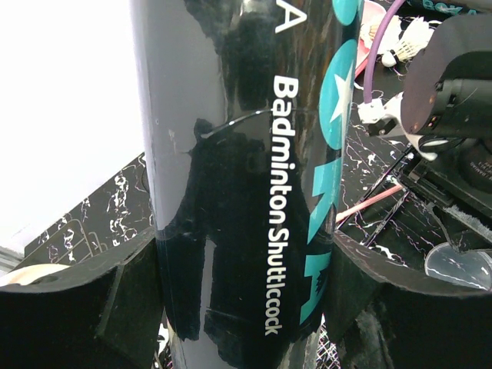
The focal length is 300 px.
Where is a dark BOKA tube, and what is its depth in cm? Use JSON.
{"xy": [247, 80], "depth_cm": 6.8}
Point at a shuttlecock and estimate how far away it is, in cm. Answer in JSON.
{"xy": [416, 38], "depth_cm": 50.4}
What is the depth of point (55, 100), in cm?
54.7
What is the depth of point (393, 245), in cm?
37.3
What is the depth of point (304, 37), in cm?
6.7
